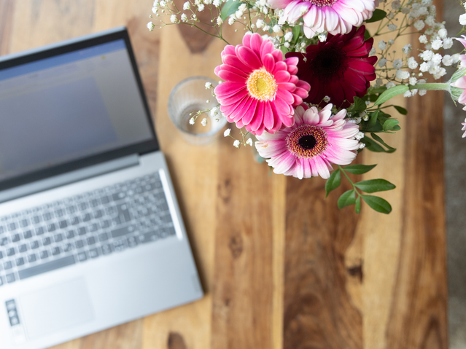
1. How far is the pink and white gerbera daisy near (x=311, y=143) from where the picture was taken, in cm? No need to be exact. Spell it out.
forty centimetres
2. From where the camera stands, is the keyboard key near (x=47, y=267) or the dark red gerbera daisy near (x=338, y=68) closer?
the dark red gerbera daisy
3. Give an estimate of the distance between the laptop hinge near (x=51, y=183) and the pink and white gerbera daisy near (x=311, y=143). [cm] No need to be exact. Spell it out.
forty-one centimetres
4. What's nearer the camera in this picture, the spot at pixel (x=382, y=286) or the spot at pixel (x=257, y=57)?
the spot at pixel (x=257, y=57)
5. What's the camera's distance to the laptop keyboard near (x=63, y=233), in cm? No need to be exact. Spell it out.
sixty-three centimetres
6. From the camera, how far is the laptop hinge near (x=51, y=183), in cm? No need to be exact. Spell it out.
sixty-three centimetres
